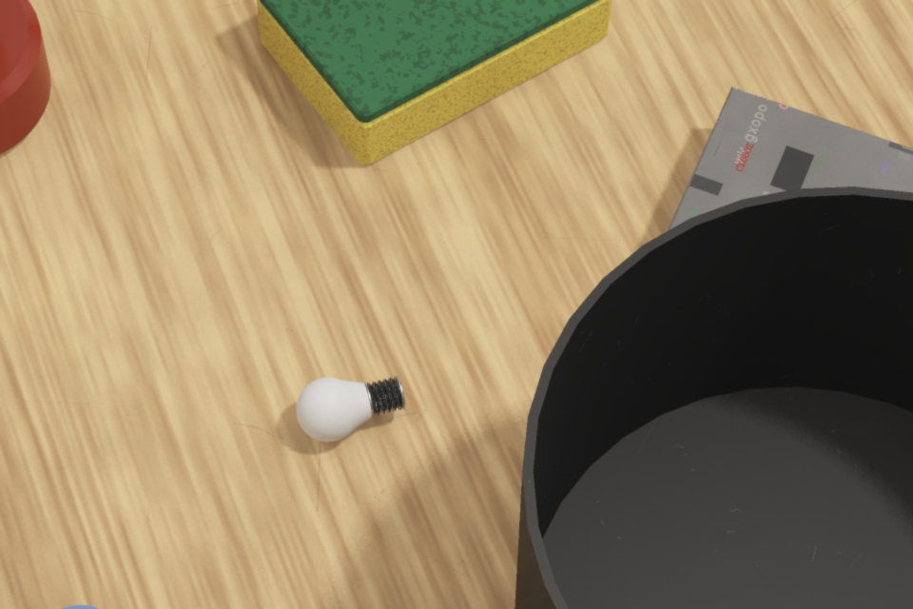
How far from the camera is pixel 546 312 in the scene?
768 mm

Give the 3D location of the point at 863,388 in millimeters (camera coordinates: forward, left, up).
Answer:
(745, -139, -29)

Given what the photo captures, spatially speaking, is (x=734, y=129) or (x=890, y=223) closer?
(x=890, y=223)

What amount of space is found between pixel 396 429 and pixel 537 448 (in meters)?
0.117

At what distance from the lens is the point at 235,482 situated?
0.729 metres

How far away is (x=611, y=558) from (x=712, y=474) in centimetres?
4.7

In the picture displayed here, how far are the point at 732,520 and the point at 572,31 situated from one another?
20.2 cm

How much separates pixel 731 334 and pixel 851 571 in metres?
0.087

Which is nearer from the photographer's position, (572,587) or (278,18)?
(572,587)

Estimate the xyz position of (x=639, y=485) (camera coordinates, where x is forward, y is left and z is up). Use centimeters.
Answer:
(72.8, -6.1, -6.0)

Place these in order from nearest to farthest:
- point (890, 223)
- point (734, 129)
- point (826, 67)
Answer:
point (890, 223) → point (734, 129) → point (826, 67)

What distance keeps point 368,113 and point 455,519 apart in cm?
15.0

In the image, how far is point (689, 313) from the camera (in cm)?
69.3

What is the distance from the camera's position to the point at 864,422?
743 millimetres

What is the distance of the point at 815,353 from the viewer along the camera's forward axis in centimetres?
73.1

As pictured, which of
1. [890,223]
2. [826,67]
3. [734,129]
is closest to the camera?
[890,223]

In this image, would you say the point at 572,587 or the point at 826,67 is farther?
the point at 826,67

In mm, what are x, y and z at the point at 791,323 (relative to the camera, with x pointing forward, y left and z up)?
(715, -110, -6)

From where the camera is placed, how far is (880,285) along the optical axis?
0.695m

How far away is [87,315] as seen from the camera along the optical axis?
2.501 feet

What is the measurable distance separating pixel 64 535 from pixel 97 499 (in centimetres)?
1.7

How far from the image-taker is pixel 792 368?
2.427 feet

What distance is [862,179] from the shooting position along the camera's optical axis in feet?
2.525
